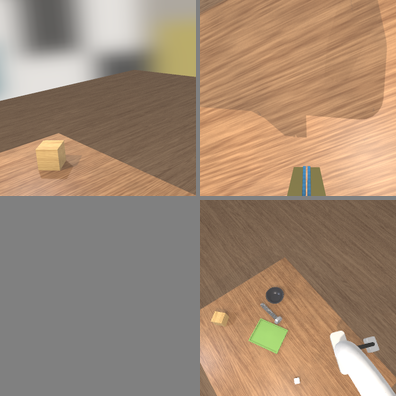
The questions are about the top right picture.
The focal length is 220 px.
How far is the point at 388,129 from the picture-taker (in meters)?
0.164

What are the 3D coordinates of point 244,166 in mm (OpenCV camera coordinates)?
(-44, 57, 187)

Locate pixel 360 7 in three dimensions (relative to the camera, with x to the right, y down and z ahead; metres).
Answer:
(0.042, -0.060, 0.147)

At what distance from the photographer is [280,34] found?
15.8 centimetres

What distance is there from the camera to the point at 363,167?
0.173 meters

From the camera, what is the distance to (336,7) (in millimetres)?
149

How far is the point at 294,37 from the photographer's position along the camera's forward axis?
157 millimetres

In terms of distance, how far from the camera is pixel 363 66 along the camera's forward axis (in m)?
0.155

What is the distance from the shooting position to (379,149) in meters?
0.168

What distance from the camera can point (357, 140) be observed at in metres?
0.169

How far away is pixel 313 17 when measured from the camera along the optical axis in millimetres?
152
